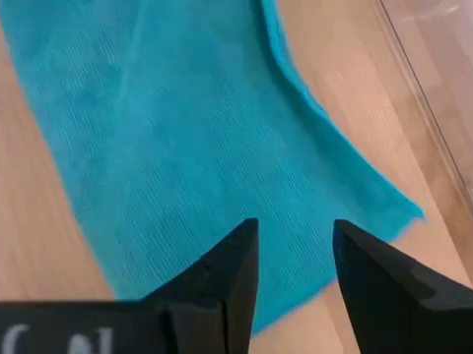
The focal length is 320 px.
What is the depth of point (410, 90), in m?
0.216
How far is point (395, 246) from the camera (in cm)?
19.3
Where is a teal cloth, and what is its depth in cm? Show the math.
Pixel: (198, 146)
Endpoints: (72, 206), (288, 55)
Size in pixels = sqrt((288 - 72)**2 + (206 - 55)**2) = 264 px
Physical size ~ 14.7 cm
Depth = focal length * physical size / size in pixels = 320 * 14.7 / 264 = 17.8 cm
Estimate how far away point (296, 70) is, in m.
0.198
